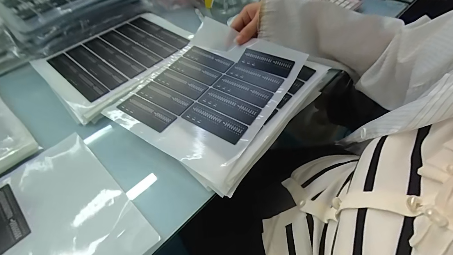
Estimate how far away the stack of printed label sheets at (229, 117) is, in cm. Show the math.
Endpoints: (307, 54), (206, 187)
True size ~ 26.7 cm
Apparent size = sqrt((307 - 206)**2 + (187 - 54)**2) = 167 px
Focal length ~ 230 px
Distance from the camera = focal length * true size / apparent size = 230 * 26.7 / 167 = 36.8 cm
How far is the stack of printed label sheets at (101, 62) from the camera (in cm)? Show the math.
Endpoints: (76, 122), (191, 32)
True size ~ 30.6 cm
Apparent size = sqrt((191 - 76)**2 + (122 - 32)**2) = 146 px
Distance from the camera = focal length * true size / apparent size = 230 * 30.6 / 146 = 48.2 cm
